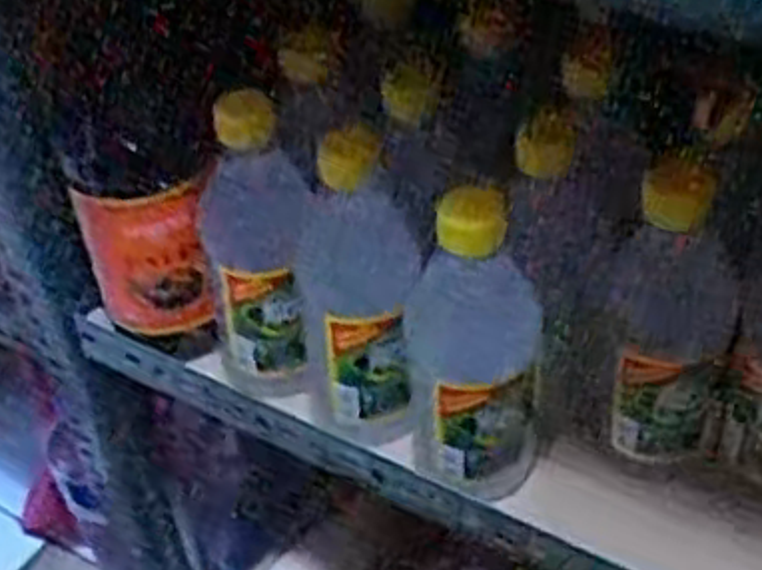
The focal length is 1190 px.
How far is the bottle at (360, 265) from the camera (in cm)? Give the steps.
Edge pixels: (358, 123), (358, 442)
Physical size ≈ 16.0 cm
Size in pixels = 442 - 123 = 319 px
Distance from the camera = focal length · physical size / size in pixels = 1190 · 16.0 / 319 = 59.7 cm
